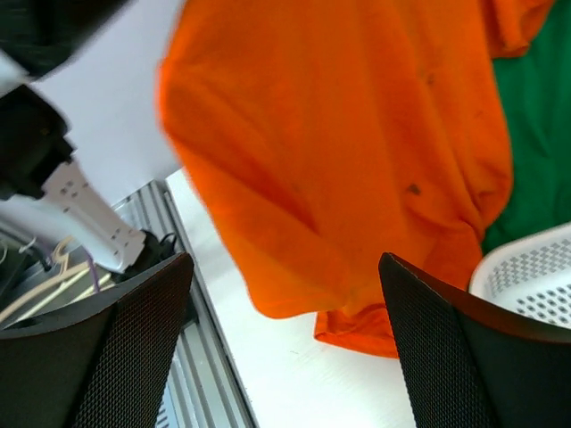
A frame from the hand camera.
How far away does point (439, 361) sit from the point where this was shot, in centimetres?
9.4 centimetres
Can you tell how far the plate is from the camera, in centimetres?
plate not visible
